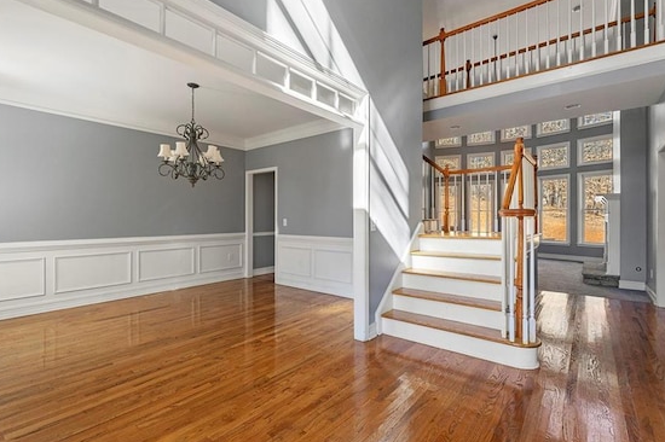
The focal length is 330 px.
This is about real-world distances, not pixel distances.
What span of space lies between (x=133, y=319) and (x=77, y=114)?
3.03 meters

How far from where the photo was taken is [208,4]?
1.93 m

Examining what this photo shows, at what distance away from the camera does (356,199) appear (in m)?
3.46

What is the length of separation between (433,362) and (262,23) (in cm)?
297

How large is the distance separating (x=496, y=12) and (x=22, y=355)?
8.08 meters

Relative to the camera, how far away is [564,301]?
191 inches

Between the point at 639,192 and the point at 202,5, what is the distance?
6973mm

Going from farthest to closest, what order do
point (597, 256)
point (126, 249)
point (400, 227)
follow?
point (597, 256) > point (126, 249) > point (400, 227)

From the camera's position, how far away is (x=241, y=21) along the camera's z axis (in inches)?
83.0

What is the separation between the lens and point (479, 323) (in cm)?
320

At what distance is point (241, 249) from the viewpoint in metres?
6.90

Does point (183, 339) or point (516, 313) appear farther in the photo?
point (183, 339)

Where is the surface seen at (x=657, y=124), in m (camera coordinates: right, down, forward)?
(4.49, -1.33, 4.66)

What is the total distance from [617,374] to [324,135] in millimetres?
4634

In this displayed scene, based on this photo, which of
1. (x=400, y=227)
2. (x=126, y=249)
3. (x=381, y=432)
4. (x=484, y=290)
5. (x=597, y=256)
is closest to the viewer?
(x=381, y=432)

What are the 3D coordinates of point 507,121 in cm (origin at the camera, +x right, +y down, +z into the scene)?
(263, -151, 507)

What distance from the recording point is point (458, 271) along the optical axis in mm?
3886

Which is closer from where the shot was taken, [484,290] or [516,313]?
[516,313]

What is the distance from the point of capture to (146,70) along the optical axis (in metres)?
3.75

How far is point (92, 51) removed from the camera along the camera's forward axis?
330cm

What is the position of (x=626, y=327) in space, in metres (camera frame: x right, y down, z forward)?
(3.23, 1.17, 3.69)

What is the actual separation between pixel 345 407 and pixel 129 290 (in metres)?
4.49

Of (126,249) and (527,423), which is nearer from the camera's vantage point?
(527,423)
